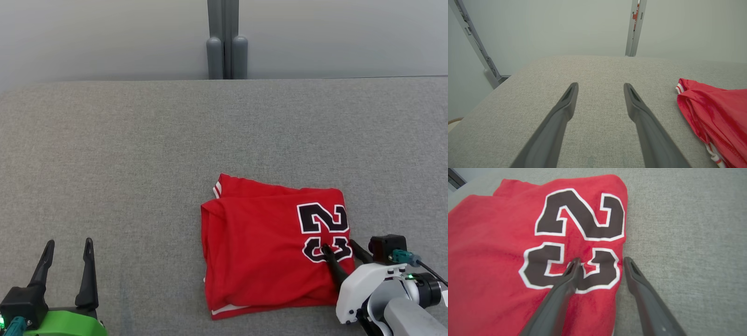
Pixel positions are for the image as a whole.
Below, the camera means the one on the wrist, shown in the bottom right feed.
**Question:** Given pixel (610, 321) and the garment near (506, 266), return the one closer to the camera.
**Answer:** Closer: pixel (610, 321)

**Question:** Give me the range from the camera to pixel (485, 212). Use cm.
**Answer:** Pixel (485, 212) sits about 12.9 centimeters away.

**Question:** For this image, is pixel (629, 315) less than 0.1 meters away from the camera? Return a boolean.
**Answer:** true

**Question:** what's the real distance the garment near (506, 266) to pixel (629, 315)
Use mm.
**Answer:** Close to 108 millimeters.

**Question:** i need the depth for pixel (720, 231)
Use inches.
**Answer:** The depth is 3.8 inches.

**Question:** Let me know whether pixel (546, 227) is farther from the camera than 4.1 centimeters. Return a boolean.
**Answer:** true

